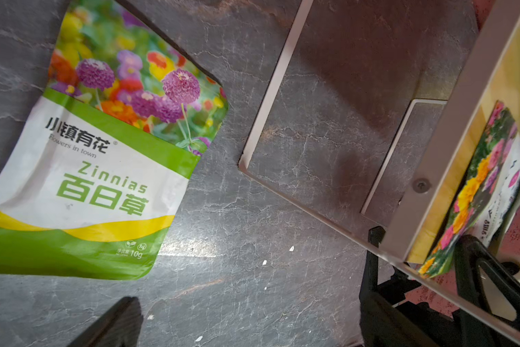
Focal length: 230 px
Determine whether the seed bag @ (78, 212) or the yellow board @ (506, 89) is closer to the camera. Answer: the yellow board
